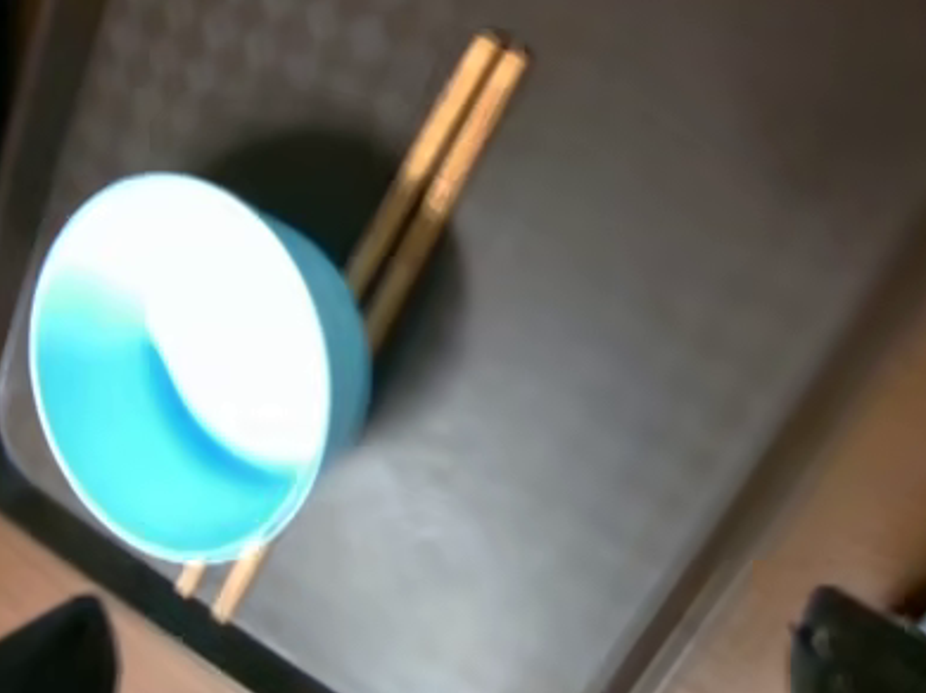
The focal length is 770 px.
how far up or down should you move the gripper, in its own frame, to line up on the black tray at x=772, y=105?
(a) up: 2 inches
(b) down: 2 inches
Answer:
a
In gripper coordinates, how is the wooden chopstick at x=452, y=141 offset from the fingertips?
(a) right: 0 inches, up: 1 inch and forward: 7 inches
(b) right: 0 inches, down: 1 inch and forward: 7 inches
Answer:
a
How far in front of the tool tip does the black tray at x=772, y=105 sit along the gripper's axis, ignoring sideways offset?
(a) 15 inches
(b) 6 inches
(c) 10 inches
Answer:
b
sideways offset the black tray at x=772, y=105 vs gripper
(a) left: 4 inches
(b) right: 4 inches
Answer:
b
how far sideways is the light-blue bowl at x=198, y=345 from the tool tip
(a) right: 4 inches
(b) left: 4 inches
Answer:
b
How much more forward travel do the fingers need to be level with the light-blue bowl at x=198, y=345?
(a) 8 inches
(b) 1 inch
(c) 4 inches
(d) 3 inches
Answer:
a
